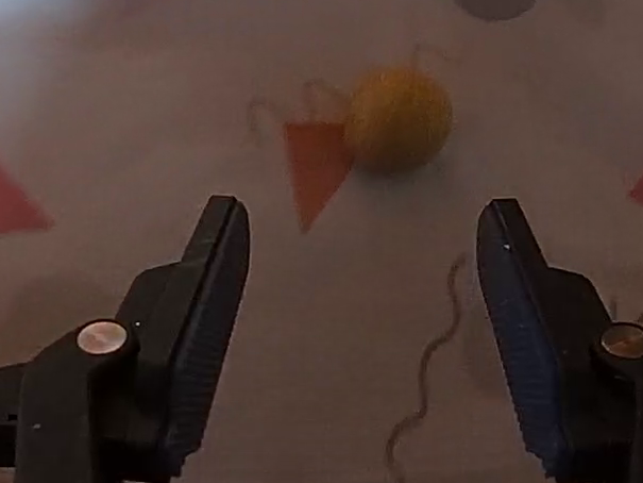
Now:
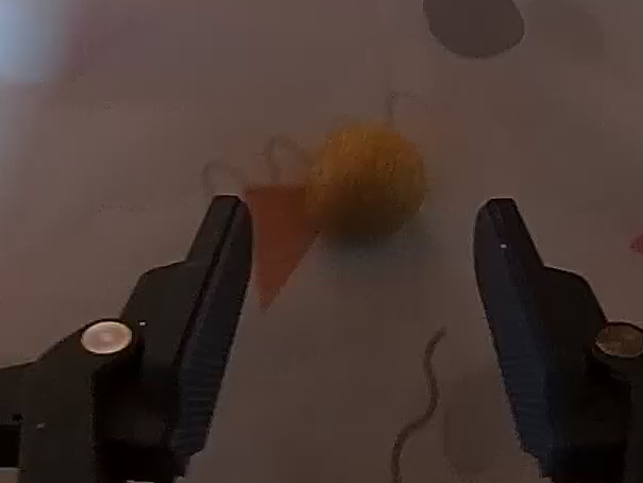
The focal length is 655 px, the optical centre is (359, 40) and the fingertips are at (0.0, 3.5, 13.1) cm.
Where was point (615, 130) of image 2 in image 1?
[616, 91]
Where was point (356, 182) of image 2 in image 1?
[393, 116]
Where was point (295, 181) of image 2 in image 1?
[332, 119]
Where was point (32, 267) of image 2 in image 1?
[86, 192]
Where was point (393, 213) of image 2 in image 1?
[424, 147]
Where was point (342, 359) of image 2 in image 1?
[375, 278]
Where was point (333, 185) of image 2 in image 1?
[370, 119]
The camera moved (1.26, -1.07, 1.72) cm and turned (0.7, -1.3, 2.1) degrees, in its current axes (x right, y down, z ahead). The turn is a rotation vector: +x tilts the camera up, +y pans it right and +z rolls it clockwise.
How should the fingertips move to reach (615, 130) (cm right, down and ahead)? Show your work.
Match in image 1: (616, 91)
Lens distortion: too large to triangulate
Depth ≈ 17.5 cm
Right of the camera ≈ 7.3 cm
Down from the camera ≈ 2.5 cm
Offset = (right, down, depth) − fingertips = (7.3, 2.5, 17.5) − (0.0, 3.5, 13.1) = (7.3, -1.0, 4.4) cm
Would the fingertips close on that exact spot? no
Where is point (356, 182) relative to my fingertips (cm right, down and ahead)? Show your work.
Match in image 1: (393, 116)
Lens distortion: small
Corrected for the turn = (393, 116) rotated by (-0.7, 1.3, -2.1) degrees = (411, 123)
Disparity in y = 123 − 182 = -59 px
Pixels from centre = 123 − 40 = 83 px
Depth = (focal length × move down − pixels from centre × move ahead) / disparity = (655 × (-1.07) − 83 × 1.72) / (-59) = (-700.85 − 142.76) / (-59) = -843.61 / (-59) = 14.3 cm
Right of the camera = (x − centre x) × depth / focal length = (356 − 359) × 14.3 / 655 = -0.1 cm
Down from the camera = (y − centre y) × depth / focal length = (182 − 40) × 14.3 / 655 = 3.1 cm
Offset = (right, down, depth) − fingertips = (-0.1, 3.1, 14.3) − (0.0, 3.5, 13.1) = (-0.1, -0.4, 1.2) cm
Would the fingertips close on that exact spot? maybe
